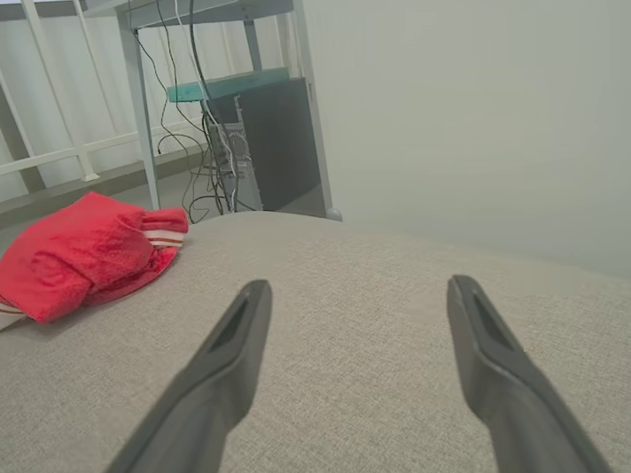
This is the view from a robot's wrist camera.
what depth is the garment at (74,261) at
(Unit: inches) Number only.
15.5
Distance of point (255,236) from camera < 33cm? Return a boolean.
False
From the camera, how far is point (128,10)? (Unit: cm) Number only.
138.2
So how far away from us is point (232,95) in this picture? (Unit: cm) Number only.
152.7
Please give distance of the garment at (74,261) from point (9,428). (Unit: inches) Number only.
5.7
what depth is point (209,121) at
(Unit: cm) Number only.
161.9
